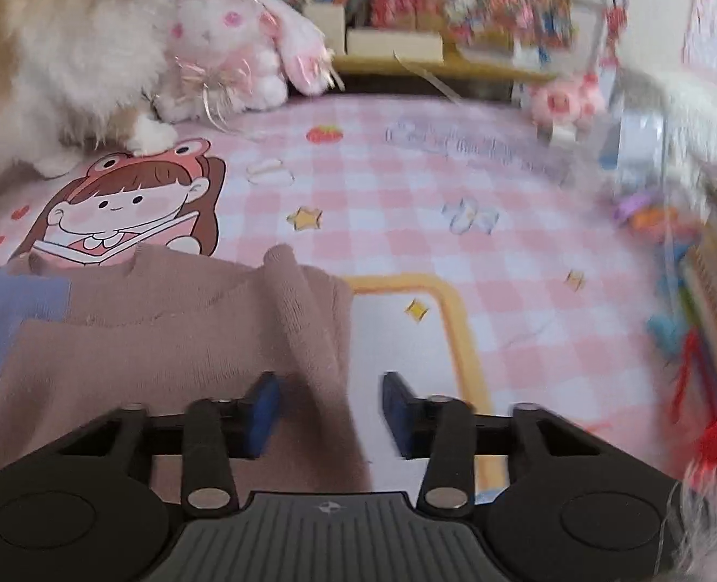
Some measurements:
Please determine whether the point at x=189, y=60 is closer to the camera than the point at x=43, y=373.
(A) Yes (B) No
(B) No
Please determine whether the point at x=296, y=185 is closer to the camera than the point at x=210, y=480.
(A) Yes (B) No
(B) No
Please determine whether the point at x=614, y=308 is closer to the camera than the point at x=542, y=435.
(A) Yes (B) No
(B) No
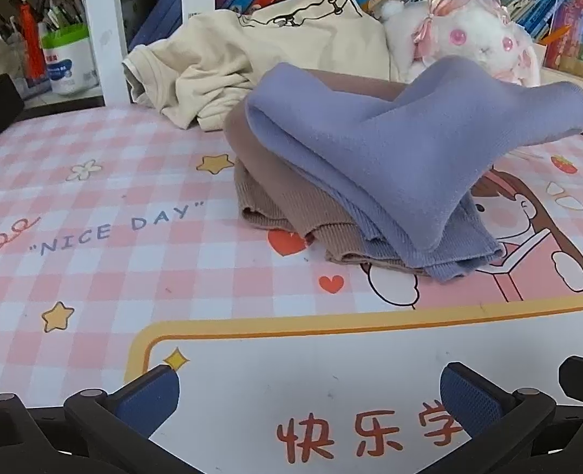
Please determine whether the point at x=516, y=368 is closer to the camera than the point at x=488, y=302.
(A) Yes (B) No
(A) Yes
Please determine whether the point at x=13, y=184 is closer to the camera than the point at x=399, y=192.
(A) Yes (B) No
(B) No
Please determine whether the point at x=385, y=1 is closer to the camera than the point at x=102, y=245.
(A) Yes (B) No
(B) No
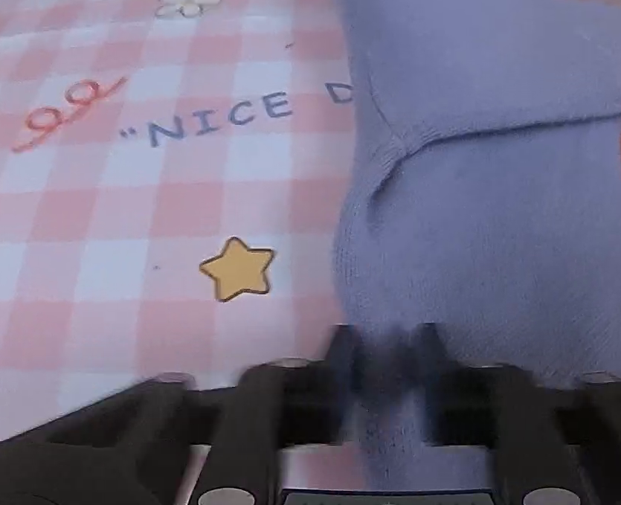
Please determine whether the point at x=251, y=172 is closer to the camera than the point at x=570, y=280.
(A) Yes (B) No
(B) No
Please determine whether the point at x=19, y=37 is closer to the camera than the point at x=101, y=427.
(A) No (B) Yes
(A) No
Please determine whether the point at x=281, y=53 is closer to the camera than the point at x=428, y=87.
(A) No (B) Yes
(A) No
